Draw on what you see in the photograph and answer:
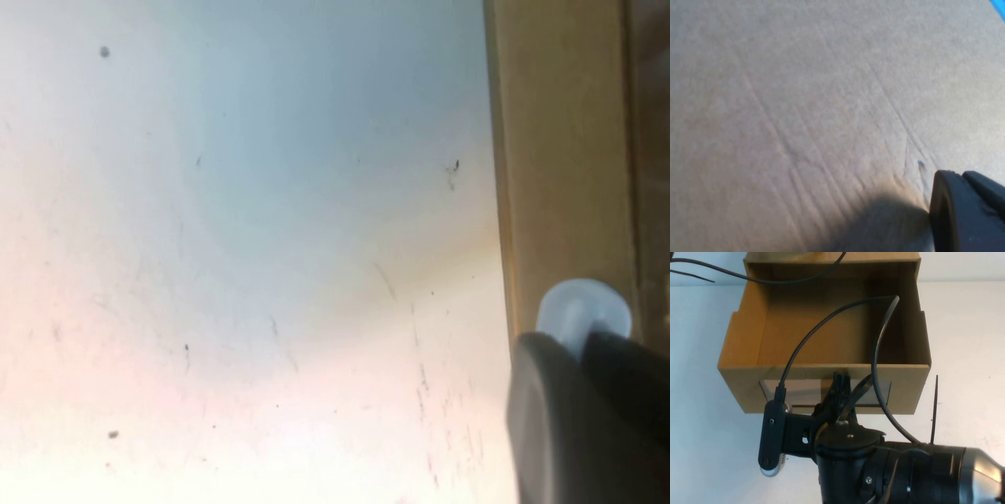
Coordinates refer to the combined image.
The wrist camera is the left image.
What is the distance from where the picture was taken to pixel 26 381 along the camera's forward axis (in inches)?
7.86

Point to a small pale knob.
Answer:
(585,309)

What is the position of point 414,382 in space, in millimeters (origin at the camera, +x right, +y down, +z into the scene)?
(45, 63, 322)

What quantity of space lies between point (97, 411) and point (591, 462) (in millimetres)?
179

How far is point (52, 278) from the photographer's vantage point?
0.204m

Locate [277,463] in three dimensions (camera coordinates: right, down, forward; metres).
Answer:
(-0.021, 0.085, 0.264)

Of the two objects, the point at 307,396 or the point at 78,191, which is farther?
the point at 307,396

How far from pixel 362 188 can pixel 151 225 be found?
10.5cm

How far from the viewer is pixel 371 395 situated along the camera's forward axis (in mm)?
301

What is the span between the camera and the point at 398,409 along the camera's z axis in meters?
0.314

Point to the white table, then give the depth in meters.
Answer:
(210,264), 0.241 meters

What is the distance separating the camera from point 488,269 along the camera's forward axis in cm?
36.3

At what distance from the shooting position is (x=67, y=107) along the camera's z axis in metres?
0.206

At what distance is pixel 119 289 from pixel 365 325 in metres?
0.121

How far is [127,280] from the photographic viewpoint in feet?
0.722

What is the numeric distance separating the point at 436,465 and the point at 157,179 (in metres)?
0.212

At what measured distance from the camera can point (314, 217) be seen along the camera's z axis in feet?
0.903

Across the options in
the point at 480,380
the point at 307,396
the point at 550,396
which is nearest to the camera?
the point at 550,396

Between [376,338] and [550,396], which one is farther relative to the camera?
[376,338]
